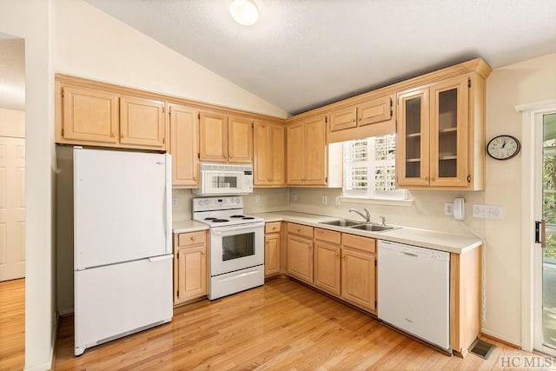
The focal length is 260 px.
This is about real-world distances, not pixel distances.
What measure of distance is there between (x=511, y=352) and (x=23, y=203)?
582 centimetres

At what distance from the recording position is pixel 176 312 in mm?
2779

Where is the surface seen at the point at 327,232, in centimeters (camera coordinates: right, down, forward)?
(58, 54, 304)

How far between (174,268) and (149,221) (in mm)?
648

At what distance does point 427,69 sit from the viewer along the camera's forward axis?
8.09 feet

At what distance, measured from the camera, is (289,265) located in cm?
363

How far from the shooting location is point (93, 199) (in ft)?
7.16

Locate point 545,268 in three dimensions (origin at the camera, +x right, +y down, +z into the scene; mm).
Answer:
(2196, 678, 2150)

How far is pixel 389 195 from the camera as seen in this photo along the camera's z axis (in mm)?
3107

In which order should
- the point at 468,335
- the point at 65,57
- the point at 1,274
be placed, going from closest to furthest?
the point at 468,335
the point at 65,57
the point at 1,274

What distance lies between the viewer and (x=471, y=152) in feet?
7.11

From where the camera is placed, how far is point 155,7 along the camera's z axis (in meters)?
2.53

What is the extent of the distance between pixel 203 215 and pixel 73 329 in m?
1.69

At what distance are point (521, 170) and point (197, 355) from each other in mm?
3028

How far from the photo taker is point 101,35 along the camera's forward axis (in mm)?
2781

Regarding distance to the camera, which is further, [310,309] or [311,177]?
[311,177]

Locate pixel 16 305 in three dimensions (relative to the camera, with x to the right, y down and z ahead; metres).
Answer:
(-2.90, 1.33, 2.91)

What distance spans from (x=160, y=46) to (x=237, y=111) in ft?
3.82

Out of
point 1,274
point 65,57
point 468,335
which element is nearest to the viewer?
point 468,335

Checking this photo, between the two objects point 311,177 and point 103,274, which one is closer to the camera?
point 103,274

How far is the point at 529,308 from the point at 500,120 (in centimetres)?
157

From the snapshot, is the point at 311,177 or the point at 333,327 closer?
the point at 333,327

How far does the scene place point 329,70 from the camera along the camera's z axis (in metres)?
2.87
